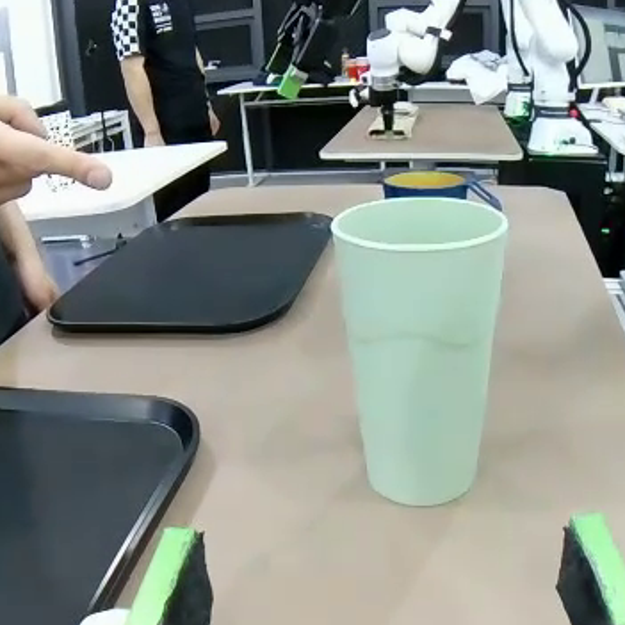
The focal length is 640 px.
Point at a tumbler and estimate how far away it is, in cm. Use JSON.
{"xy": [419, 351], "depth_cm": 31.1}
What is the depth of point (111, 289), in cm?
67.7
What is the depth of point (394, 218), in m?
0.349
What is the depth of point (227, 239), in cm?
80.9
